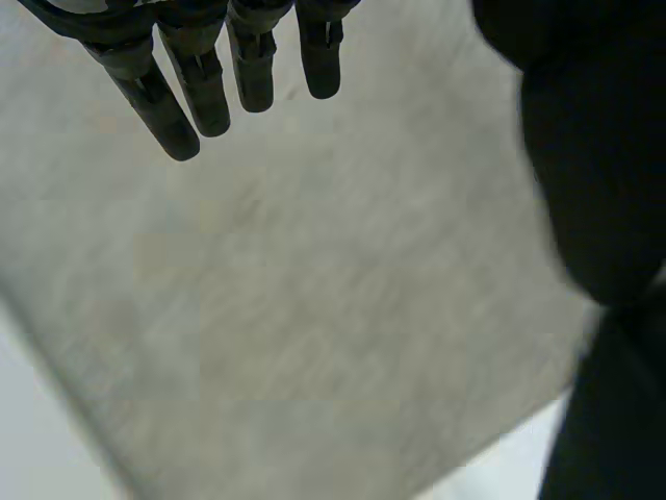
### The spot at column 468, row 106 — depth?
Approx. 499 millimetres

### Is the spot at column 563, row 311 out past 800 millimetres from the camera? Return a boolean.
False

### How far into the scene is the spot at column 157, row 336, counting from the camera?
Approx. 499 millimetres

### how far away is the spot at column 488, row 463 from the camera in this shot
Approx. 468 millimetres

